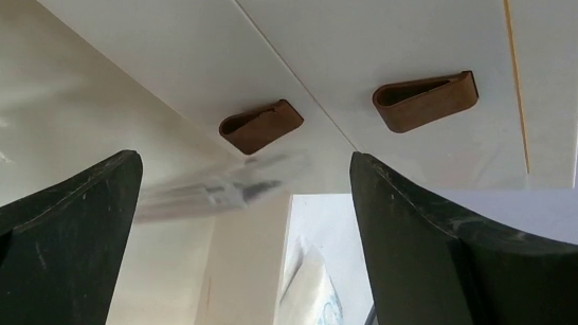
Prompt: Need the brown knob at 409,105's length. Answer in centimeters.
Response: 3.5 centimetres

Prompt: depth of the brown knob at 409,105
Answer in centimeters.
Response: 15.8 centimetres

